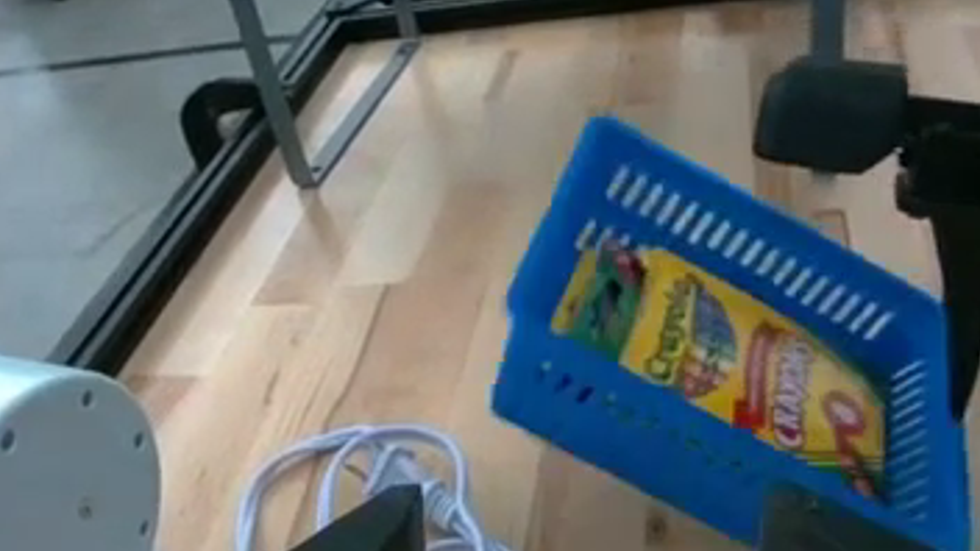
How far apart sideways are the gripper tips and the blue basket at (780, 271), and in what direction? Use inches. Right by 3.4 in
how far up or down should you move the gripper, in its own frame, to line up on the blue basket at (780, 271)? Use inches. Down by 1.1 in
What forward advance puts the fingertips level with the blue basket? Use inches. 9.0 in
